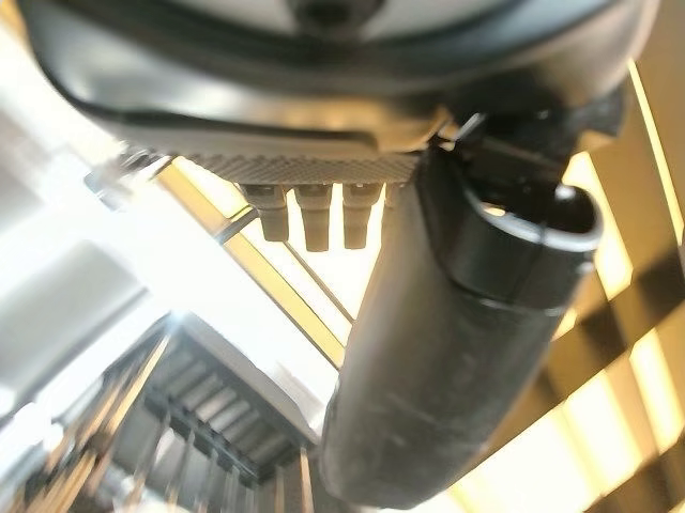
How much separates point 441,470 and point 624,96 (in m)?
0.078

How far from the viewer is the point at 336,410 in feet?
0.257

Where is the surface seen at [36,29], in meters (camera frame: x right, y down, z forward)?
(-0.045, -0.034, 0.044)

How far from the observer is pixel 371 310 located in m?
0.063

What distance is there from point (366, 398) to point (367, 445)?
13 millimetres

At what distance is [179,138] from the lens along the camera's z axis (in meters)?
0.063

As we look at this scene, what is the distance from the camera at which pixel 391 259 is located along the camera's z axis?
2.25 inches

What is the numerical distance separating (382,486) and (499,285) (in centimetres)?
5.7

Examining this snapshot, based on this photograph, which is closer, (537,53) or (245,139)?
(537,53)

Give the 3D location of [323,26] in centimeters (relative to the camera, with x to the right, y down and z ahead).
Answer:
(-0.4, -3.3, 4.3)

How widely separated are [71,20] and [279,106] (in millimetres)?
29

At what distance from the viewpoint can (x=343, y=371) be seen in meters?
0.075

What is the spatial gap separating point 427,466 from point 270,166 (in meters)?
0.077

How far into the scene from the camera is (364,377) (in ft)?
0.219

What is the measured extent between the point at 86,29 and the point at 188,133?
0.065 feet

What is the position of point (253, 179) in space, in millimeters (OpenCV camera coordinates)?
(-28, -25, 87)

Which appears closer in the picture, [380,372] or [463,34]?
[463,34]

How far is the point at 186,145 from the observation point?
6.6 cm

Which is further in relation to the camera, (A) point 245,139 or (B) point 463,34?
(A) point 245,139

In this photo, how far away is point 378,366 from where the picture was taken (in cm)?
6.3

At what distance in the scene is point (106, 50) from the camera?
0.047 meters
